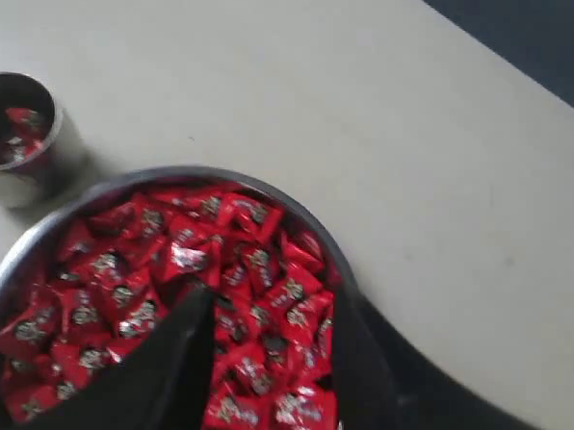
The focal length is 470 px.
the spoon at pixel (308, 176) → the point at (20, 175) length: Spoon not found
real distance the point at (416, 274) to the point at (537, 69): 309 mm
the point at (253, 63) z distance from camera: 398 mm
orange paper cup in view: Nope
the point at (119, 80) ↔ the cup at pixel (14, 139) distance: 99 mm
camera range to the bowl at pixel (29, 249): 287 mm
